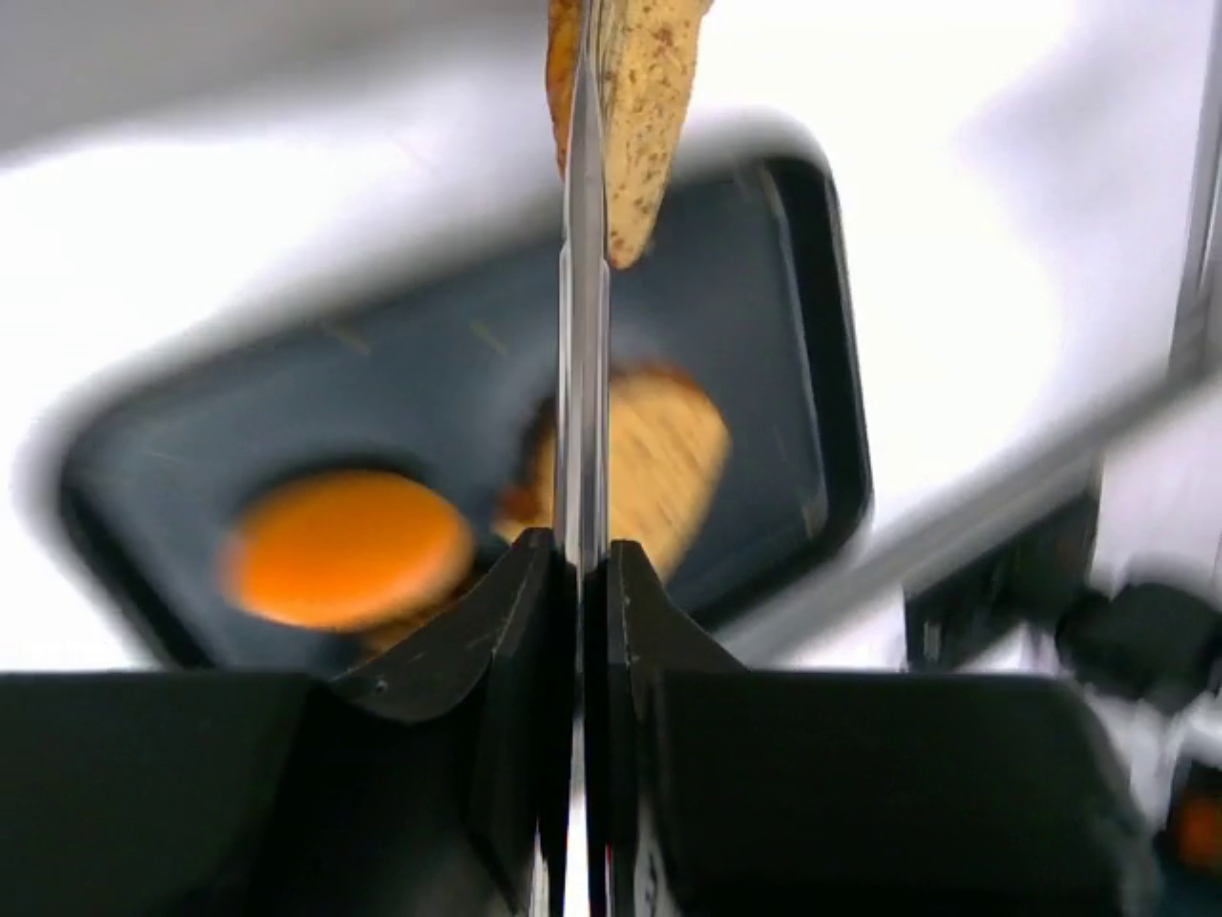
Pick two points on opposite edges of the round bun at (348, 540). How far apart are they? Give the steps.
True size ≈ 6.7 cm
Edge pixels: (348, 470), (348, 631)
Size in pixels = 631 − 470 = 161 px
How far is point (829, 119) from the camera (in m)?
0.360
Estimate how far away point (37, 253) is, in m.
0.239
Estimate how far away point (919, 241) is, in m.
0.412
